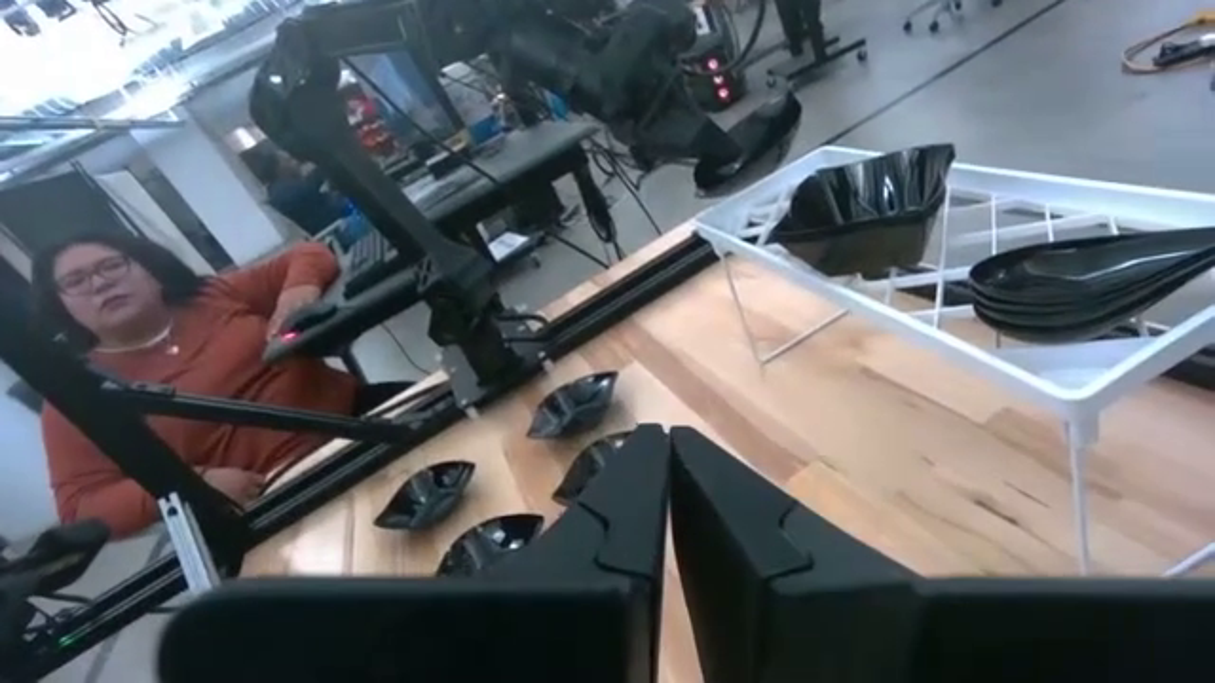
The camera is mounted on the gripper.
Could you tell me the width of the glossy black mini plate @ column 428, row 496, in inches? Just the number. 3.3
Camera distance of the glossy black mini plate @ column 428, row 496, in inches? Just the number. 23.3
